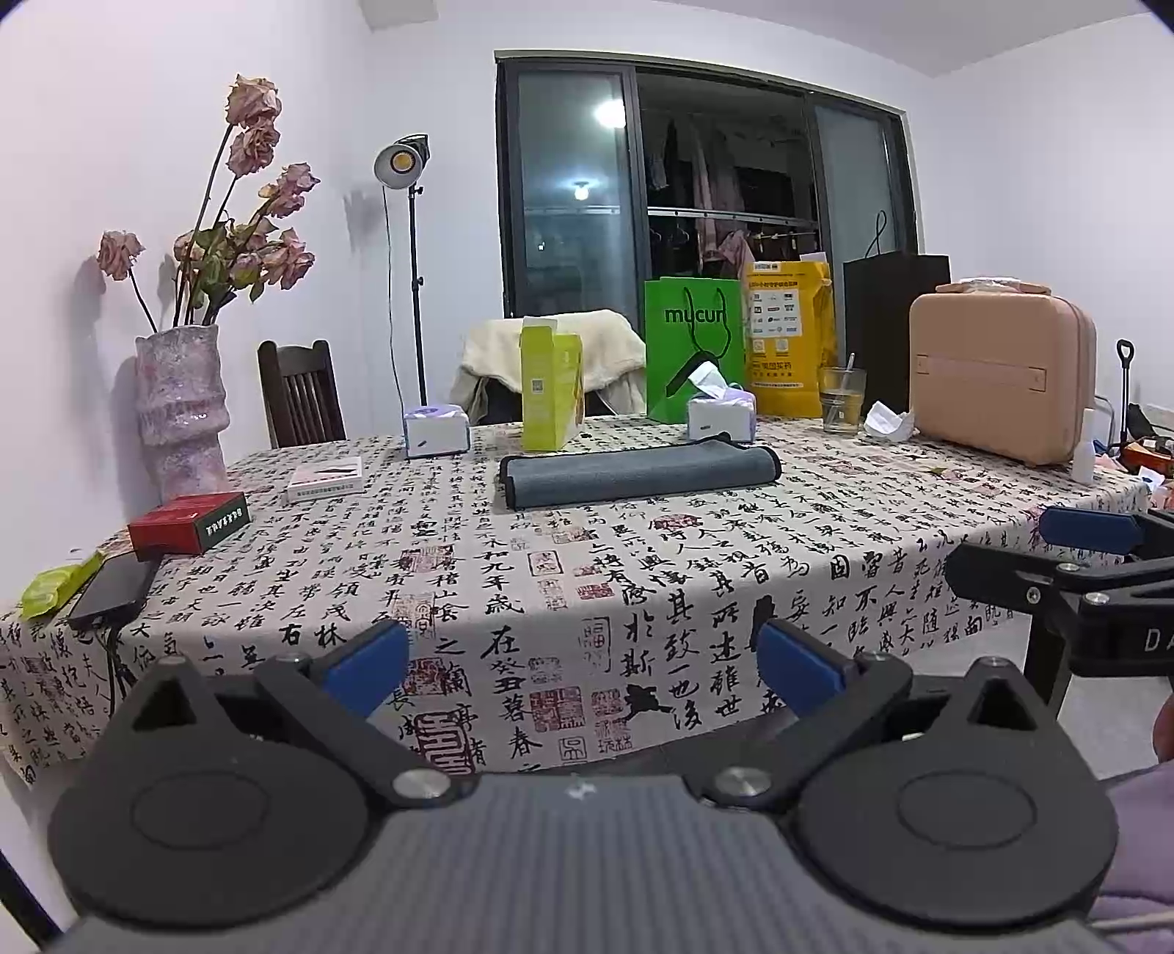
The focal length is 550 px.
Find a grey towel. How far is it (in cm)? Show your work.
Pixel: (637, 475)
Opposite edges: (500, 484), (778, 456)
Size in pixels = √((778 - 500)² + (484 - 456)²) = 279 px
Actual size ≈ 29.6 cm
Distance from the camera = focal length × actual size / size in pixels = 550 × 29.6 / 279 = 58.4 cm
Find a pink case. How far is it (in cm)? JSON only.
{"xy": [1002, 375], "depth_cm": 57.8}
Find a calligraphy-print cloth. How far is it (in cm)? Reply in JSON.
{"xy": [661, 588], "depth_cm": 35.0}
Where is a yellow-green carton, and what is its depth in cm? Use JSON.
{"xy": [551, 393], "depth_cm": 76.9}
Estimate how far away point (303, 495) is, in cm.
60.0
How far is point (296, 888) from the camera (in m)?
0.037
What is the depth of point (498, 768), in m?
0.350
